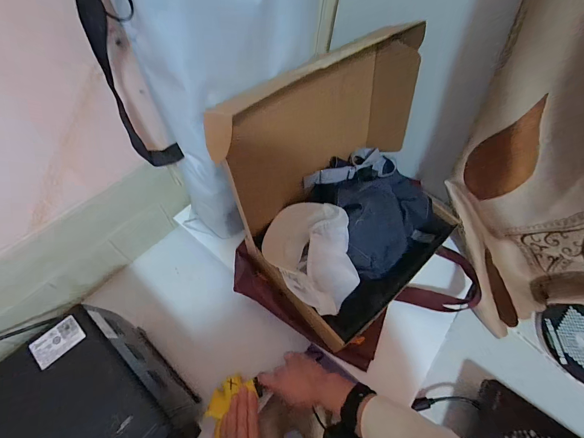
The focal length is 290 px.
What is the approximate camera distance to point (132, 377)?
376 millimetres

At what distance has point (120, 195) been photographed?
0.49 meters

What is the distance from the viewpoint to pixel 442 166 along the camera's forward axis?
1.952 ft

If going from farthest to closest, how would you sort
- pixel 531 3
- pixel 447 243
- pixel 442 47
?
pixel 447 243 > pixel 442 47 > pixel 531 3

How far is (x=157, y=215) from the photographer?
0.61 m

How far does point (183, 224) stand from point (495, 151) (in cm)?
62.2

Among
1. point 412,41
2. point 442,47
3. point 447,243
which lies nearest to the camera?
point 412,41

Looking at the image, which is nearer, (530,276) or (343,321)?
(343,321)

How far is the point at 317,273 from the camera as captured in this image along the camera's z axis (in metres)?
0.52

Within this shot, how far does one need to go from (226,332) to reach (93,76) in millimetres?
510

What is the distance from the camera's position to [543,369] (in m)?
0.60

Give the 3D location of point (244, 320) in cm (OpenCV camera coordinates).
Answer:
(-10.5, 22.6, 63.5)

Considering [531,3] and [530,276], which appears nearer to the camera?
[531,3]

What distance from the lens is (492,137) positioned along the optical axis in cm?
47.6

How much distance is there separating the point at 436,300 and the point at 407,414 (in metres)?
0.23

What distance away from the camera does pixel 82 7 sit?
0.28 metres

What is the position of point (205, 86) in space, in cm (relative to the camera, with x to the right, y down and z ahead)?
(-9.9, -15.1, 32.7)

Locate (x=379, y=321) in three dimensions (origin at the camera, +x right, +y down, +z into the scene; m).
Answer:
(0.166, 0.194, 0.540)

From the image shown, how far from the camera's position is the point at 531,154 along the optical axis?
1.505 ft

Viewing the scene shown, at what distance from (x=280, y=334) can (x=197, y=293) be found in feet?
0.68

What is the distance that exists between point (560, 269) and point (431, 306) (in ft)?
1.01

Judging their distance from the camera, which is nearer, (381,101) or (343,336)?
(343,336)

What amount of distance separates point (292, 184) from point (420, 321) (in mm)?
361
